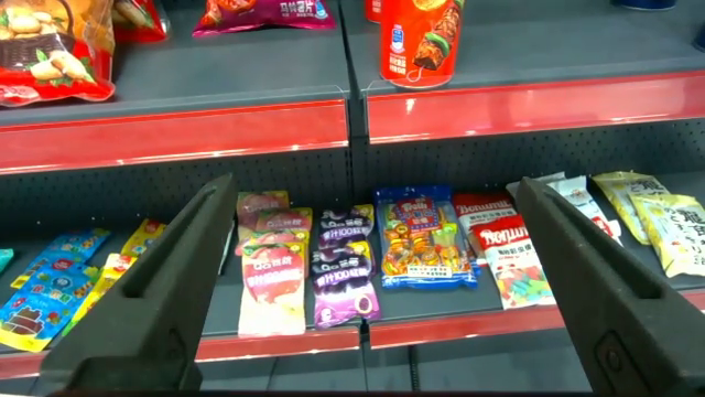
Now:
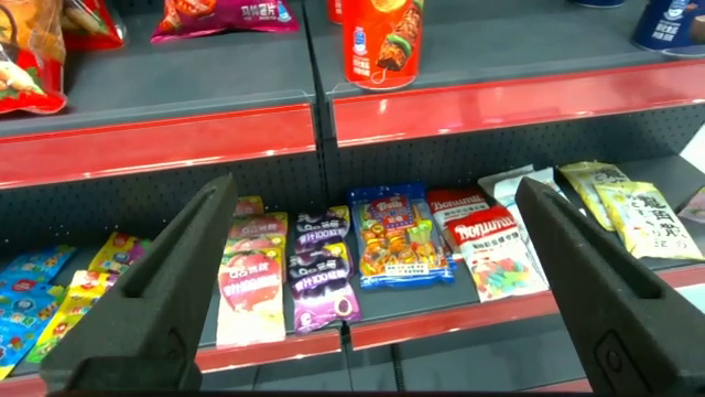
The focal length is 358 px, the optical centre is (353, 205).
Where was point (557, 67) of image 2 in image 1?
[600, 71]
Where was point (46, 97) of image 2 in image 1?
[96, 85]
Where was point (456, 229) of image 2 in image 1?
[482, 234]
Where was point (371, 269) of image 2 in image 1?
[393, 269]
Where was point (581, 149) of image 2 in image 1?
[617, 158]
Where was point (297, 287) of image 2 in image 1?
[319, 282]
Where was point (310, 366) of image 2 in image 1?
[327, 362]
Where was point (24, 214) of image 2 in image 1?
[66, 197]
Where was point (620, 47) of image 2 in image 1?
[670, 52]
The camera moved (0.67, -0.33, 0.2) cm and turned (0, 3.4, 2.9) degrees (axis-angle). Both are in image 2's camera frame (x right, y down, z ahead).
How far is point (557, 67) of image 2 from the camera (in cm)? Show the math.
In image 1: (600, 71)
Lens distortion: small
Without the rotation = (600, 71) rotated by (0, -3.4, -2.9) degrees = (563, 65)
Parallax in x = 563 − 557 = 6 px, too small to triangulate
Estimated depth ≈ 30.4 cm
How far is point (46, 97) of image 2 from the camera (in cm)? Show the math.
In image 1: (96, 85)
Lens distortion: small
Without the rotation = (96, 85) rotated by (0, -3.4, -2.9) degrees = (56, 94)
Parallax in x = 56 − 46 = 10 px
Pixels from centre = 56 − 353 = -297 px
Depth = (focal length × move right − pixels from centre × move ahead) ÷ parallax = (358 × 0.67 − (-297) × 0.2) ÷ 10 = (239.86 − (-59.4)) ÷ 10 = 299.26 ÷ 10 = 29.9 cm
